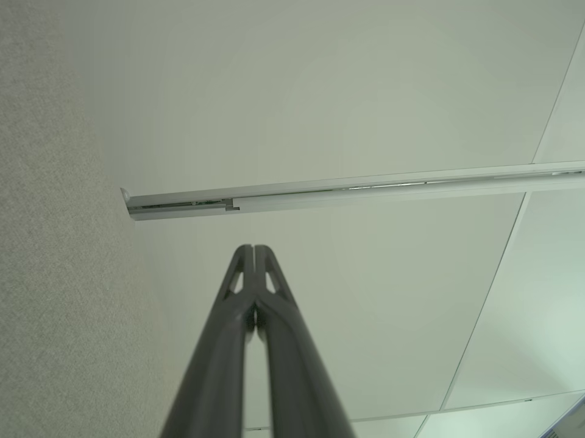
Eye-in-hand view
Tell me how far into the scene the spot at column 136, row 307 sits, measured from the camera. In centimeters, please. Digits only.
35.8

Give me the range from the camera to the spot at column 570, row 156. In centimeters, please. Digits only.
84.1

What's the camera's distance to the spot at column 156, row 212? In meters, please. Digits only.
0.708

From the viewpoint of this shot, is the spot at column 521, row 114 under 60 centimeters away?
no

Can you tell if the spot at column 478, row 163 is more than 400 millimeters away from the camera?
yes

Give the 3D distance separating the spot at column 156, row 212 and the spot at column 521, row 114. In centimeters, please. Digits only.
92.1

